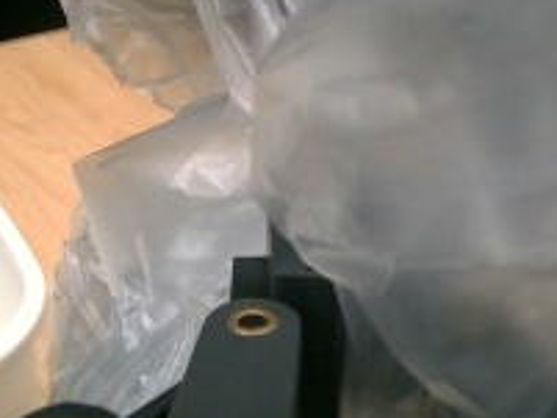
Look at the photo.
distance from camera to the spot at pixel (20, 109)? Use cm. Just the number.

56

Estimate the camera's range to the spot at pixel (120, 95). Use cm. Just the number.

61

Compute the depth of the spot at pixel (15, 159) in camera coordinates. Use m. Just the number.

0.50

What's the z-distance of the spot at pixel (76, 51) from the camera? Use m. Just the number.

0.66

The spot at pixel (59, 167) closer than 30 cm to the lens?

no

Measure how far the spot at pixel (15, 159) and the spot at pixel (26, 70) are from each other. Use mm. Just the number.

155

